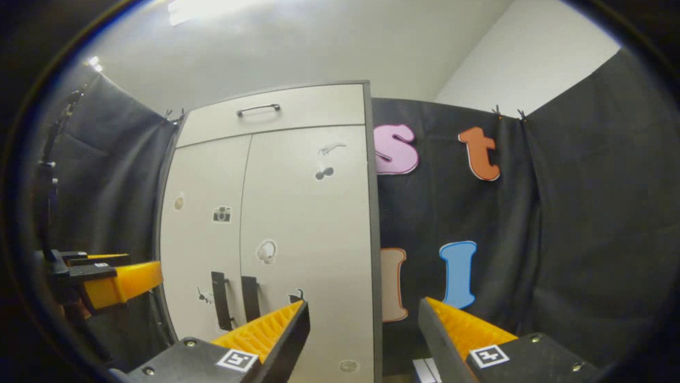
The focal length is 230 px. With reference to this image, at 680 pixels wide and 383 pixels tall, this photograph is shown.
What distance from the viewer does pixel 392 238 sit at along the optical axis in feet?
2.30

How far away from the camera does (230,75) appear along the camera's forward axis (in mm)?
1519

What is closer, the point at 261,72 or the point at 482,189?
the point at 482,189

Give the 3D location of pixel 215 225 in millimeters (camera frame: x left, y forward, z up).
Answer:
(264, 409, -74)

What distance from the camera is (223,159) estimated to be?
0.46 metres

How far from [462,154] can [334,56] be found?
140.8 centimetres

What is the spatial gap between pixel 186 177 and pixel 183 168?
1.38 inches

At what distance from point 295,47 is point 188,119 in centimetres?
132.2

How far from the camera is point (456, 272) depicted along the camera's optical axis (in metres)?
0.66

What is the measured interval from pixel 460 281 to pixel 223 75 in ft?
7.50

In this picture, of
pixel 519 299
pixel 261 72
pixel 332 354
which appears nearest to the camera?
pixel 332 354

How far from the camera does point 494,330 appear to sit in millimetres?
72

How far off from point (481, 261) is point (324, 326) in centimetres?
64.6

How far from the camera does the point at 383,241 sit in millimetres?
701

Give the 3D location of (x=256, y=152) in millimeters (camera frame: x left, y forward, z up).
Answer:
(182, 455, 98)

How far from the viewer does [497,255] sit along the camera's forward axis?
65.4 cm

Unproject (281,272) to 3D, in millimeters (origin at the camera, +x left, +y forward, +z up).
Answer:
(113, 376, -167)

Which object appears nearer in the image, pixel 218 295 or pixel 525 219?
pixel 218 295

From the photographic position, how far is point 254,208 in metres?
0.42

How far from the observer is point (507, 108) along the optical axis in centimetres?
95.9

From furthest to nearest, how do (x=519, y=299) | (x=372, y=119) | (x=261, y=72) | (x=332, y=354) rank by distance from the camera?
(x=261, y=72) > (x=519, y=299) > (x=372, y=119) > (x=332, y=354)

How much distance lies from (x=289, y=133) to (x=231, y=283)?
0.38 metres
